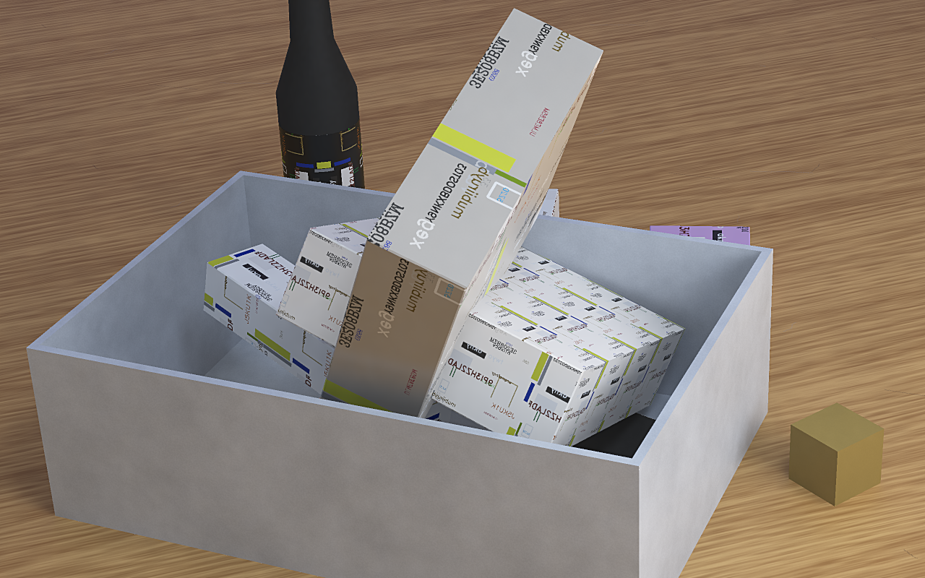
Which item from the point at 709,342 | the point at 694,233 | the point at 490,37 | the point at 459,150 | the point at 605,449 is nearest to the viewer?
the point at 459,150

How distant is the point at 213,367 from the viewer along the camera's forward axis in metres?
1.360

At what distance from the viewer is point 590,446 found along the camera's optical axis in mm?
1236

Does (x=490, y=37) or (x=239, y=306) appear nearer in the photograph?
(x=239, y=306)

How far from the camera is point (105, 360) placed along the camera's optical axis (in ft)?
3.740

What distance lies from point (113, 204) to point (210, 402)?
1.727 feet

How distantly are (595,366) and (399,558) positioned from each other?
0.158 meters

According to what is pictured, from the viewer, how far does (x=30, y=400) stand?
1.337 meters

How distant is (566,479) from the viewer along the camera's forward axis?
1.041m

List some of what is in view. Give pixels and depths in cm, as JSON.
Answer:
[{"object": "cube", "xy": [835, 454], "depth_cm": 116.9}]

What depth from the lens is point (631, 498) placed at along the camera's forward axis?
1029 millimetres

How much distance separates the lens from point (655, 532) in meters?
1.067

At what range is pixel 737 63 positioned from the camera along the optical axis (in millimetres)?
1817

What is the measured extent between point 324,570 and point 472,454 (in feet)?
0.465

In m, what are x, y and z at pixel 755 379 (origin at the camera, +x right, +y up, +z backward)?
(0.184, -0.057, -1.235)

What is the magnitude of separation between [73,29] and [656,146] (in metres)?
0.653

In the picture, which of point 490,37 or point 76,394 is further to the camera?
point 490,37

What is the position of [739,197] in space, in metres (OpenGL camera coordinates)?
(0.221, 0.073, -1.566)
